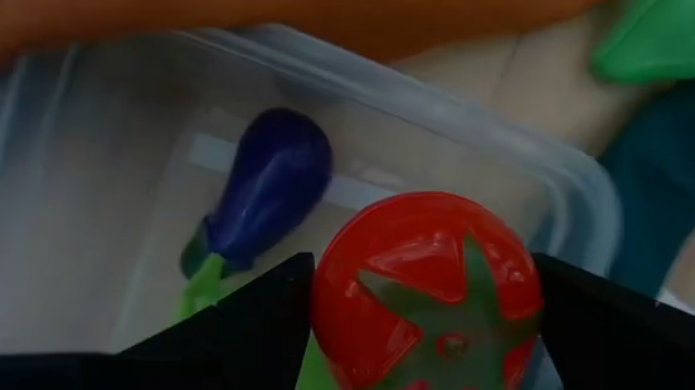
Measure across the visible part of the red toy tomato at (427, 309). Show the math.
Actual size ≈ 5.0 cm
Endpoints: (312, 309), (540, 309)
Size in the image = 540 - 312 = 228 px
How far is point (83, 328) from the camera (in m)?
0.16
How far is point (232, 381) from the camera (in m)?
0.06
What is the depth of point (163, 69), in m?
0.15
